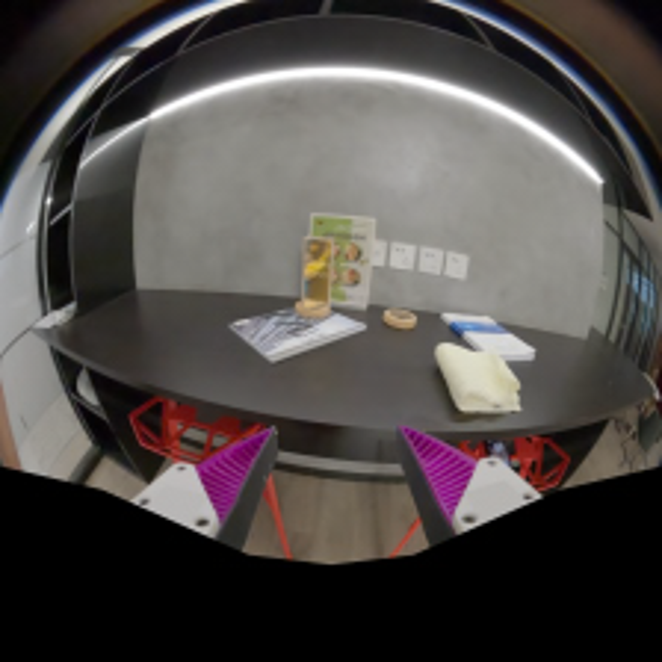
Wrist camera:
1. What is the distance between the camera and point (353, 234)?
About 79 cm
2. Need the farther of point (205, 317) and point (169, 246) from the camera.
Point (169, 246)
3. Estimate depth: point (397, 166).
About 73 cm
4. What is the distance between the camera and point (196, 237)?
About 89 cm
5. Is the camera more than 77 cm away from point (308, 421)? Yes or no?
No
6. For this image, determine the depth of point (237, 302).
About 86 cm
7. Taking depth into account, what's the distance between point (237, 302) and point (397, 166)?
About 73 cm
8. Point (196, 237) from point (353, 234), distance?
About 62 cm
